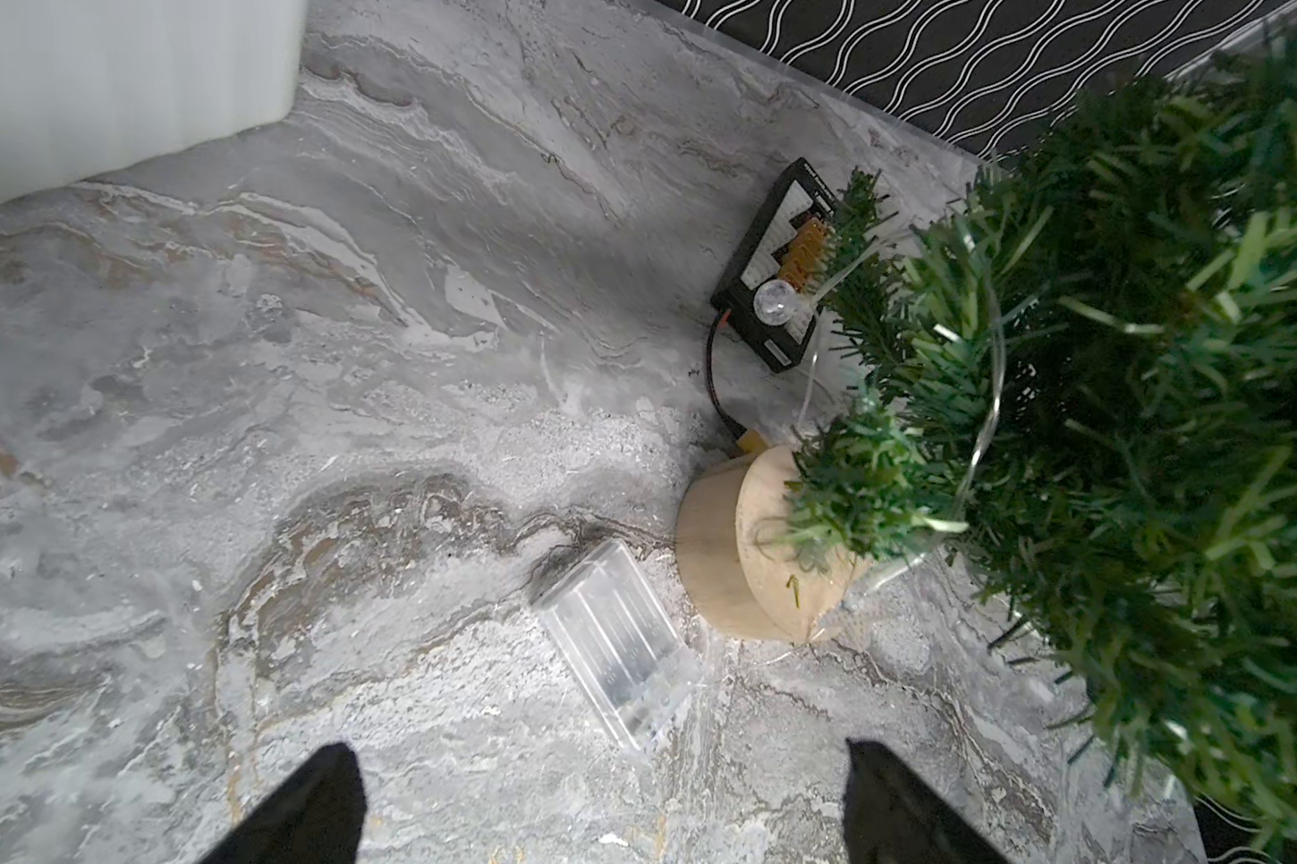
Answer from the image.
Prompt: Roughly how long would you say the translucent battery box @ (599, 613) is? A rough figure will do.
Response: 8 centimetres.

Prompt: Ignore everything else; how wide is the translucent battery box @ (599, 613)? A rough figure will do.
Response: 5 centimetres.

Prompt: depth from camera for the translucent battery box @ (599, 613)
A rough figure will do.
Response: 27 centimetres.

